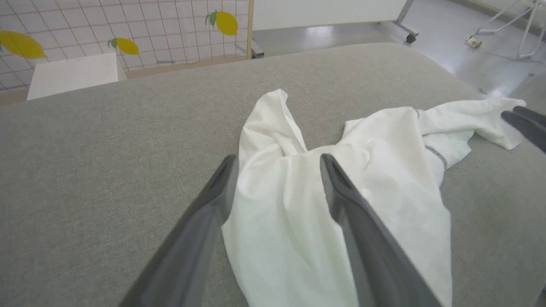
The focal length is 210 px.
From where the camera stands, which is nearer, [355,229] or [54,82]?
[355,229]

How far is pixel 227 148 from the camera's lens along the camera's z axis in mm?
224

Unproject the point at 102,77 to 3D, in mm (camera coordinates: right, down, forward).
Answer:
(-477, -195, 571)

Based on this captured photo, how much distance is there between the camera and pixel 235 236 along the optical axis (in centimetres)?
15.8

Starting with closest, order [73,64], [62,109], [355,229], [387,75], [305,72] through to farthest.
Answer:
[355,229]
[62,109]
[305,72]
[387,75]
[73,64]

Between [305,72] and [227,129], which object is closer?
[227,129]

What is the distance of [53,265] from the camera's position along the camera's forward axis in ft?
0.468

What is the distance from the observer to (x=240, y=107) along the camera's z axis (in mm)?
266

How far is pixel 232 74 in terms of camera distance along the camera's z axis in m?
0.315

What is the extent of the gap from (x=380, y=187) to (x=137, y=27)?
0.783 metres

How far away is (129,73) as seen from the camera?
2.351 feet

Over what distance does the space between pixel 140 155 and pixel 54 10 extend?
25.14 inches

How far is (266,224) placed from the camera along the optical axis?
16.6 centimetres

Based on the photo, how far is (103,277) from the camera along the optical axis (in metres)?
0.144

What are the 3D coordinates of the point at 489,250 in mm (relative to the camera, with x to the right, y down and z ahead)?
(231, 110, 207)

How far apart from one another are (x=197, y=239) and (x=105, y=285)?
0.458 feet

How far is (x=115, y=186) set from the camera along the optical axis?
0.184 meters

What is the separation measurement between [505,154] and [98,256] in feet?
1.702

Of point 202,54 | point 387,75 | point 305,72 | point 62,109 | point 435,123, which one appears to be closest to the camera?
point 62,109

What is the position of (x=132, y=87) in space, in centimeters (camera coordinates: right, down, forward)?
(-18.3, -7.8, 26.8)

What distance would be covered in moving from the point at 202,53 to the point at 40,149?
687mm

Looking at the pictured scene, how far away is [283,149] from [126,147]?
0.523 ft

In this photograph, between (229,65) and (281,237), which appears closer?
(281,237)
